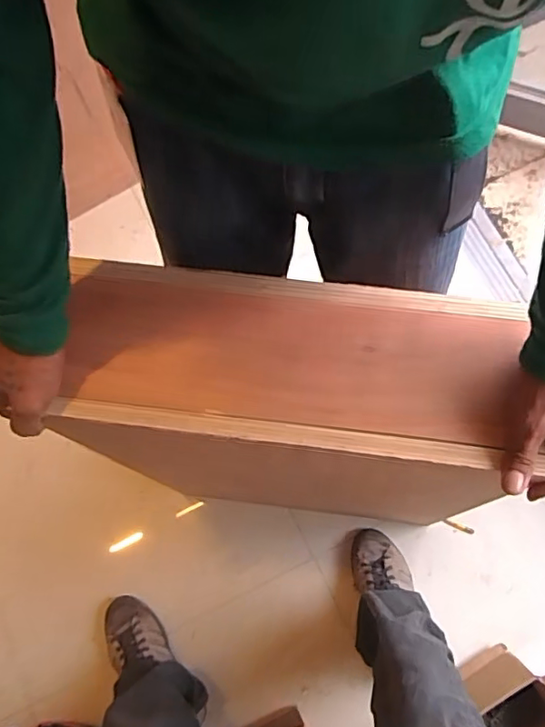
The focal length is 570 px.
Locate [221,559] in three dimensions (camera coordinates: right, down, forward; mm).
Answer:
(-98, 381, 1075)

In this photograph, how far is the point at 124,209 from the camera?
1.309 m

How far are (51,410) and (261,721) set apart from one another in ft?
2.456

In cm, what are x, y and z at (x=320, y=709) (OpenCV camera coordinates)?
(8.5, 62.0, 95.6)

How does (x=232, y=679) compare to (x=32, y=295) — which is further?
(x=232, y=679)

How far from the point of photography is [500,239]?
4.154ft

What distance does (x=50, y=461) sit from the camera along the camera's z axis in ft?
3.852

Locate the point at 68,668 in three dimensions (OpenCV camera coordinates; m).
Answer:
(-0.372, 0.560, 1.016)

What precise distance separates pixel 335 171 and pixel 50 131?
204mm

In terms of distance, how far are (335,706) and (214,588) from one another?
1.001 ft

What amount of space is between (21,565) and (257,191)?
92.7cm

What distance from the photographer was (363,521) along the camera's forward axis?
106.9cm

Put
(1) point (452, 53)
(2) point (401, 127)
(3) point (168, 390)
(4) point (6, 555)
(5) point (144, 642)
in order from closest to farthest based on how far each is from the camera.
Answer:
1. (1) point (452, 53)
2. (2) point (401, 127)
3. (3) point (168, 390)
4. (5) point (144, 642)
5. (4) point (6, 555)

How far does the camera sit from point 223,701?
3.198 feet

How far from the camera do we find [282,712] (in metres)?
0.959

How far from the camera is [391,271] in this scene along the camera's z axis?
1.913 ft

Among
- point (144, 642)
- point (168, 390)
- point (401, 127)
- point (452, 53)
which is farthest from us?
point (144, 642)

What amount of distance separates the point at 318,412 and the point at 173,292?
7.53 inches

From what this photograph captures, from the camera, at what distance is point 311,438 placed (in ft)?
1.653

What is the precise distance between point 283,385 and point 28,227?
0.236 metres

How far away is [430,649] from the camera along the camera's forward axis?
71.0cm

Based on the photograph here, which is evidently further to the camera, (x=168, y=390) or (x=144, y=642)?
(x=144, y=642)

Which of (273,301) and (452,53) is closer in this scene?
(452,53)
